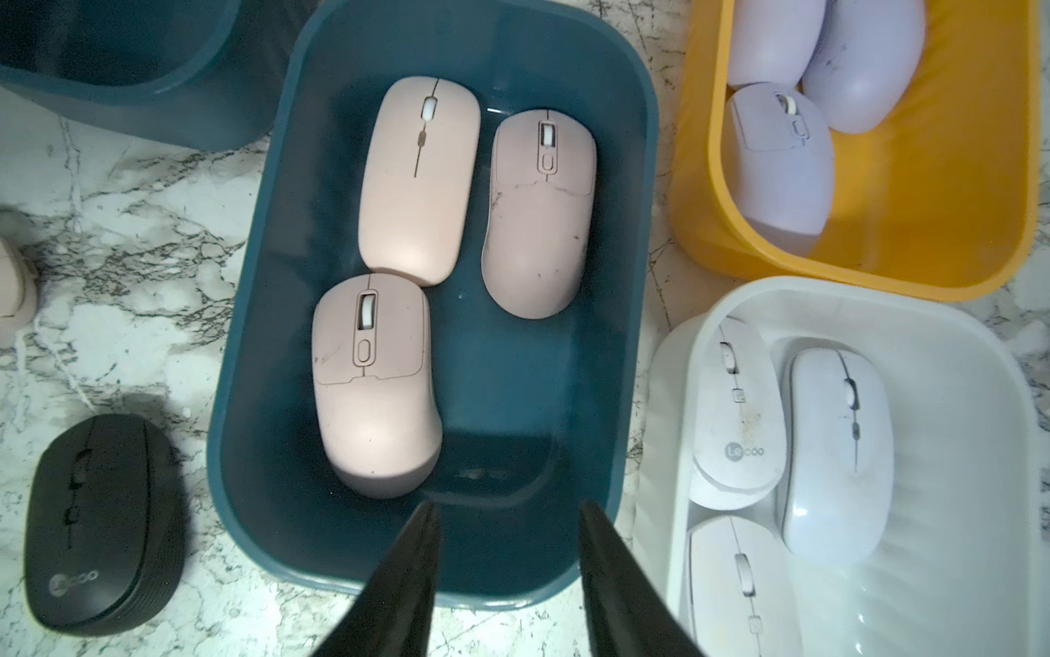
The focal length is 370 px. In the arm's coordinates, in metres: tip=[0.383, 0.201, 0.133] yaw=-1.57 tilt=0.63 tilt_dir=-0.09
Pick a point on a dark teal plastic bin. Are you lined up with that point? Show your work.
Dark teal plastic bin: at (534, 384)
Going straight down, the gripper lands at: (502, 451)
Offset right in the image ≈ 0.018 m
Offset up in the image ≈ 0.035 m
Image right, in the arm's axes = (cos(yaw), sin(yaw)) = (cos(-1.57), sin(-1.57)) = (0.001, -1.000)
Image up, in the arm's axes = (-sin(yaw), cos(yaw)) = (1.000, 0.001)
Move = offset right · image right + offset up · image up = 0.018 · (0.001, -1.000) + 0.035 · (1.000, 0.001) = (0.035, -0.018) m
Goal = tip + move = (0.383, 0.201) + (0.035, -0.018) = (0.418, 0.183) m
Length of the move = √(0.035² + (-0.018)²) = 0.039 m
Lined up (within 0.02 m)? 0.039 ≥ 0.02, so no
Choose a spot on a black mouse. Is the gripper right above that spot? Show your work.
Black mouse: at (107, 512)
Going straight down, the gripper lands at: (502, 451)
Offset right in the image ≈ -0.185 m
Offset up in the image ≈ -0.022 m
Image right, in the arm's axes = (cos(yaw), sin(yaw)) = (cos(-1.57), sin(-1.57)) = (0.001, -1.000)
Image up, in the arm's axes = (-sin(yaw), cos(yaw)) = (1.000, 0.001)
Move = offset right · image right + offset up · image up = -0.185 · (0.001, -1.000) + (-0.022) · (1.000, 0.001) = (-0.022, 0.185) m
Goal = tip + move = (0.383, 0.201) + (-0.022, 0.185) = (0.361, 0.386) m
Length of the move = √((-0.022)² + 0.185²) = 0.186 m
Lined up (within 0.02 m)? 0.186 ≥ 0.02, so no
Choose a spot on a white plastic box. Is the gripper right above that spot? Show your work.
White plastic box: at (949, 592)
Going straight down, the gripper lands at: (502, 451)
Offset right in the image ≈ 0.226 m
Offset up in the image ≈ -0.060 m
Image right, in the arm's axes = (cos(yaw), sin(yaw)) = (cos(-1.57), sin(-1.57)) = (0.001, -1.000)
Image up, in the arm's axes = (-sin(yaw), cos(yaw)) = (1.000, 0.001)
Move = offset right · image right + offset up · image up = 0.226 · (0.001, -1.000) + (-0.060) · (1.000, 0.001) = (-0.060, -0.226) m
Goal = tip + move = (0.383, 0.201) + (-0.060, -0.226) = (0.323, -0.025) m
Length of the move = √((-0.060)² + (-0.226)²) = 0.234 m
Lined up (within 0.02 m)? 0.234 ≥ 0.02, so no
